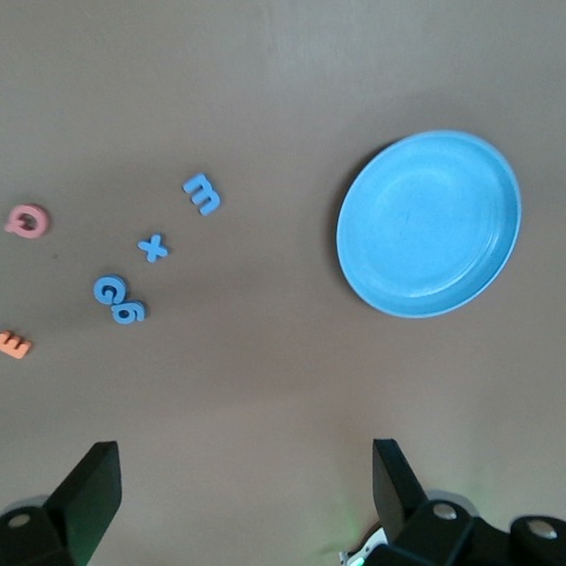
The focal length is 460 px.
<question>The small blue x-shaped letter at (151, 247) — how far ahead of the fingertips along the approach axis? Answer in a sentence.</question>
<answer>In the pointing direction, the distance still to close between the jaws and the small blue x-shaped letter at (151, 247) is 31.0 cm.</answer>
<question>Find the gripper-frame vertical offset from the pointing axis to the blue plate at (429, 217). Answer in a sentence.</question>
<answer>In the gripper's own frame, the vertical correction needed to align with the blue plate at (429, 217) is 9.4 cm up.</answer>
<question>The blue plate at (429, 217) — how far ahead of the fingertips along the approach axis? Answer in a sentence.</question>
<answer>In the pointing direction, the distance still to close between the jaws and the blue plate at (429, 217) is 33.4 cm.</answer>
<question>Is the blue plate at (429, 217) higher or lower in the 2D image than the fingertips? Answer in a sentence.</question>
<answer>The blue plate at (429, 217) is higher in the 2D image.</answer>
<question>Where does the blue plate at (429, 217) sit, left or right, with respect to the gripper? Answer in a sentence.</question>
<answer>Measured against the claw, the blue plate at (429, 217) lies right.</answer>
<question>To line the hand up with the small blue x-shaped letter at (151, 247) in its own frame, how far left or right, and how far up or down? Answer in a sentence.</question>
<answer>The sideways and vertical offset from the gripper's axis to the small blue x-shaped letter at (151, 247) is 11.3 cm to the left and 6.3 cm up.</answer>
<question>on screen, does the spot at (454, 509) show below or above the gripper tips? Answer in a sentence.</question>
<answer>In the photo, the spot at (454, 509) is below the gripper tips.</answer>
